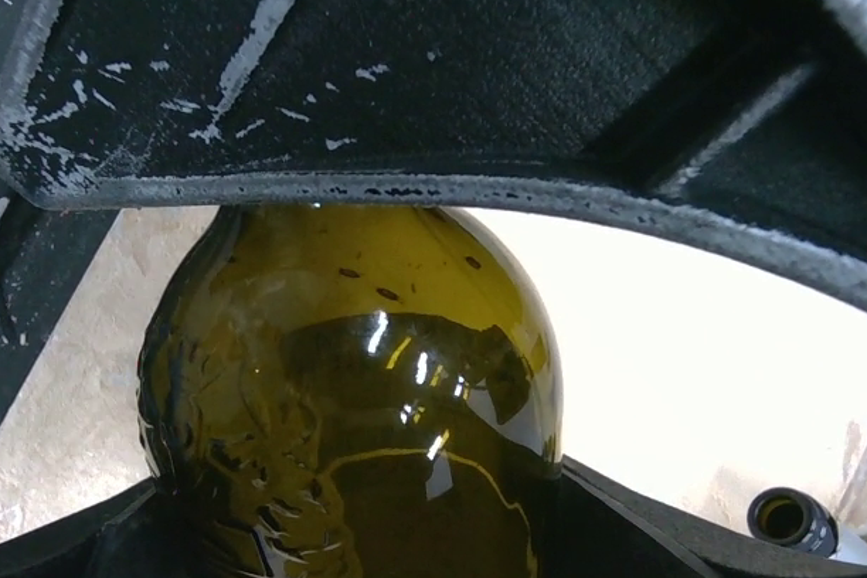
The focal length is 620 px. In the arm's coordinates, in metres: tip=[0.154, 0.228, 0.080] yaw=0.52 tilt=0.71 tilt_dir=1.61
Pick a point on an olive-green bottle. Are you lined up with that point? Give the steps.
Olive-green bottle: pixel (349, 369)
Spot straight below the gripper: (374, 460)
Offset right in the image ≈ -0.023 m
Offset up in the image ≈ 0.035 m
Image right, in the arm's axes = (cos(yaw), sin(yaw)) = (cos(0.52), sin(0.52)) = (0.868, 0.497)
Image up, in the arm's axes = (-sin(yaw), cos(yaw)) = (-0.497, 0.868)
Move = offset right × image right + offset up × image up = -0.023 × (0.868, 0.497) + 0.035 × (-0.497, 0.868) = (-0.037, 0.019) m
Target = tip + move = (0.154, 0.228) + (-0.037, 0.019) = (0.117, 0.247) m
Length of the move = √((-0.037)² + 0.019²) = 0.042 m
Lined up (within 0.02 m)? 0.042 ≥ 0.02, so no
